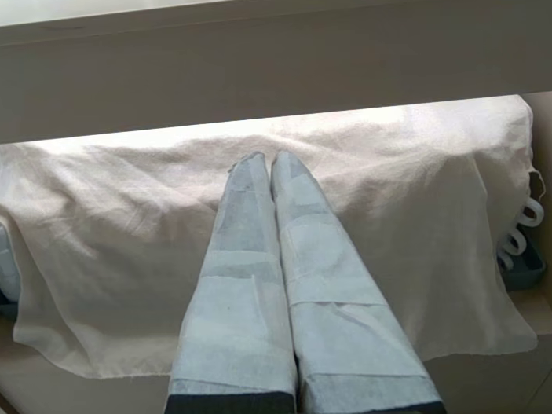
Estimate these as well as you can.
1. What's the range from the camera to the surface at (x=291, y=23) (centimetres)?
35.8 centimeters.
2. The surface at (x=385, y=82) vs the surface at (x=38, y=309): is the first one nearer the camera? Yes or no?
Yes.
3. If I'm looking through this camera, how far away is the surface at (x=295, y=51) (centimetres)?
37.4 centimeters.
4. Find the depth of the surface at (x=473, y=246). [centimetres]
66.6 centimeters.
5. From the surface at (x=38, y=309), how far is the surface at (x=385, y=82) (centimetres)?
56.4 centimeters.
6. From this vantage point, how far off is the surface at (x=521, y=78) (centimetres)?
41.2 centimeters.
